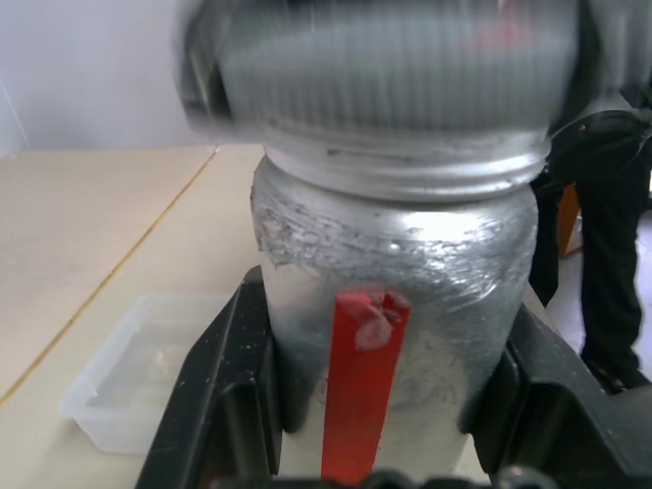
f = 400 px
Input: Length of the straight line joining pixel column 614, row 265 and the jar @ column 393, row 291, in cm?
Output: 100.9 centimeters
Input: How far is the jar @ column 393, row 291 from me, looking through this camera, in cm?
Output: 5.4 centimeters
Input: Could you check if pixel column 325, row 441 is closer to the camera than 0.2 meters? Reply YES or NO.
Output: YES
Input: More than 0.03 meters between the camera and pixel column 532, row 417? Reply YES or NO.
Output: YES
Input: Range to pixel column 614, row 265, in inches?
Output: 33.7 inches
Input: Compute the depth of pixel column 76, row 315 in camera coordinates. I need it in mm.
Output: 341 millimeters
